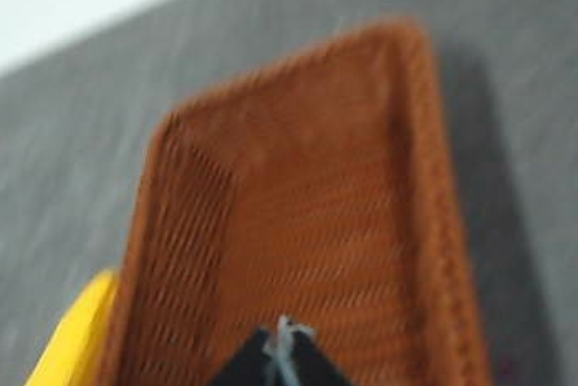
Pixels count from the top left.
how far forward must the claw go to be level with the brown woven wicker basket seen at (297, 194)
(Unit: cm)
32.3 cm
